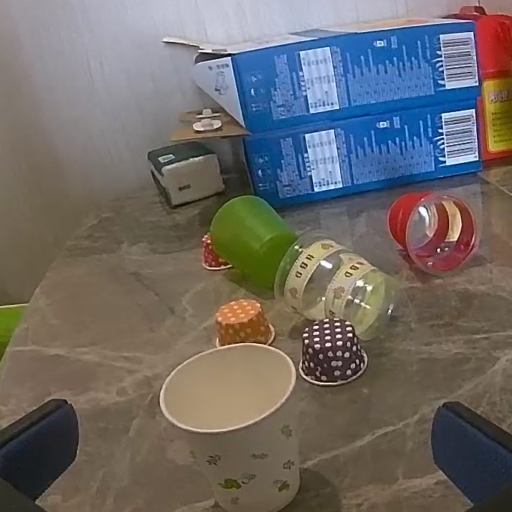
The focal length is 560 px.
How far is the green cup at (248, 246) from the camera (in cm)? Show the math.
Real span ≈ 6.5 cm
Opposite edges: (232, 265), (278, 215)
Span in the image = sqrt((278 - 232)^2 + (265 - 215)^2) = 68 px
Distance = focal length * real span / span in the image = 560 * 6.5 / 68 = 53.5 cm
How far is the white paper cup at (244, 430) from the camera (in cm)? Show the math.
Real span ≈ 5.6 cm
Opposite edges: (182, 433), (295, 429)
Span in the image = sqrt((295 - 182)^2 + (433 - 429)^2) = 113 px
Distance = focal length * real span / span in the image = 560 * 5.6 / 113 = 27.8 cm
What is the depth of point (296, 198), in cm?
71.5
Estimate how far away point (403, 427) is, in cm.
33.5
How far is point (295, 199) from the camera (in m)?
0.715
